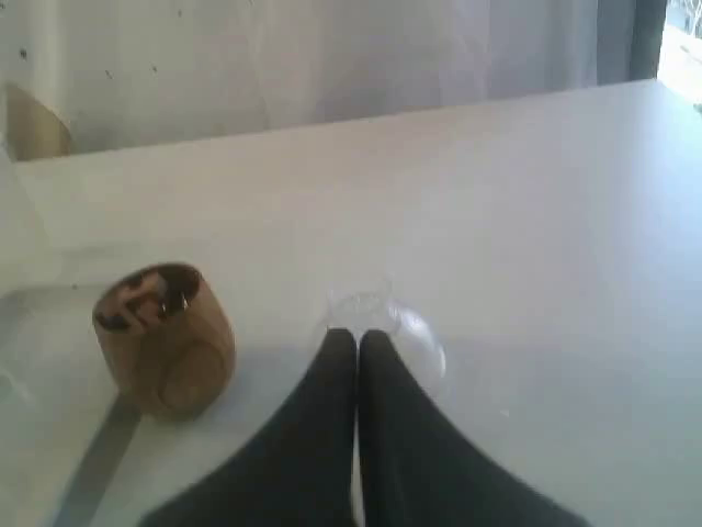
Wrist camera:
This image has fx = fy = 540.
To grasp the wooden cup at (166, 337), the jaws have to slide left.
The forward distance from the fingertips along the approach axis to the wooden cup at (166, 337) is 16.0 cm.
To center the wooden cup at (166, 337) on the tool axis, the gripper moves 10.0 cm left and 8.0 cm down.
